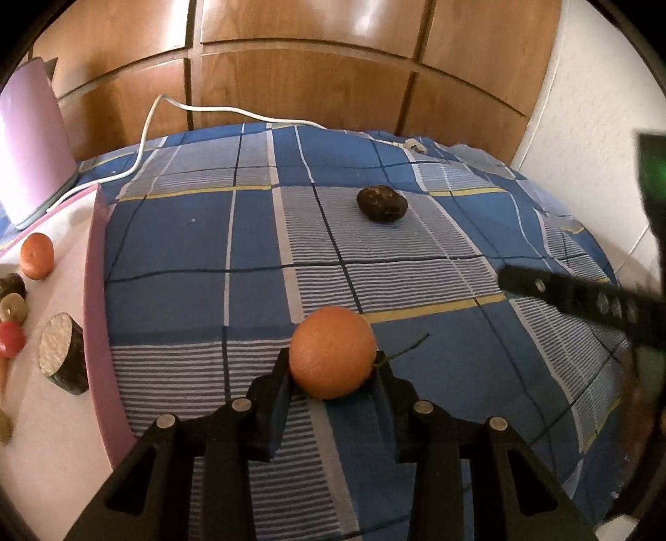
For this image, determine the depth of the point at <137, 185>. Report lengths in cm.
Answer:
20.1
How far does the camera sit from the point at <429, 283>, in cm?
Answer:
17.3
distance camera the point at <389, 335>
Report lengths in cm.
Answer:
14.0
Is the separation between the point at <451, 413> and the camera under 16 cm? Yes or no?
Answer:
yes
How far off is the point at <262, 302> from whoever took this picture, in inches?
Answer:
5.6
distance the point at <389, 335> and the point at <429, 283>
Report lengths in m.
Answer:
0.058
